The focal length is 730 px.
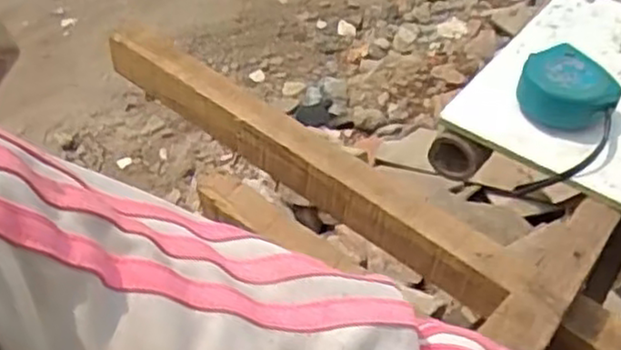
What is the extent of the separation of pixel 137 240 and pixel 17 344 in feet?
0.18

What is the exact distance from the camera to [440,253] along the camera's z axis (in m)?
0.63

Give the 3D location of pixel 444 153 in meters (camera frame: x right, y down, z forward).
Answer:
(0.125, -0.020, 0.680)

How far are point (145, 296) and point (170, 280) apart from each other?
1.1 cm

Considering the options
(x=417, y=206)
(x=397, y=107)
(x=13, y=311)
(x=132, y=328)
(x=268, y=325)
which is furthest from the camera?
(x=397, y=107)

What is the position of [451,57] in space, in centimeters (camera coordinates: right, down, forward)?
(44.2, -36.8, 227.9)

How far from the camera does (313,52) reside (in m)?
2.24

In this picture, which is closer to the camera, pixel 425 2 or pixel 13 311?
pixel 13 311

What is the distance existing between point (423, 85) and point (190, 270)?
1.96m

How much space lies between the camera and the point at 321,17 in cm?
233.4

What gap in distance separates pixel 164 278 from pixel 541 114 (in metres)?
0.47

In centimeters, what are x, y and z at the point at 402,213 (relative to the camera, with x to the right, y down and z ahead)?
(8.1, 3.4, 64.5)

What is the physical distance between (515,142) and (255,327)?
427mm

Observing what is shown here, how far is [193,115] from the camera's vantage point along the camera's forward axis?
77.8 centimetres

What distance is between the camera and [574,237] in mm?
572

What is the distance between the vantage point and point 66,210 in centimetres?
23.2

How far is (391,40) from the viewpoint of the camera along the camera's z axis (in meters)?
2.35

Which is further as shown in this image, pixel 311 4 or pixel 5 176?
pixel 311 4

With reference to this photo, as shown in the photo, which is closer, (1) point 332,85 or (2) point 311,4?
(1) point 332,85

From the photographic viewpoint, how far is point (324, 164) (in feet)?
2.25

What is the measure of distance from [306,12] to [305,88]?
0.35 meters

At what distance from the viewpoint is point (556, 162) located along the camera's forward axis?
0.62m

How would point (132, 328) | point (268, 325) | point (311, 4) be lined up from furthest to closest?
point (311, 4), point (268, 325), point (132, 328)
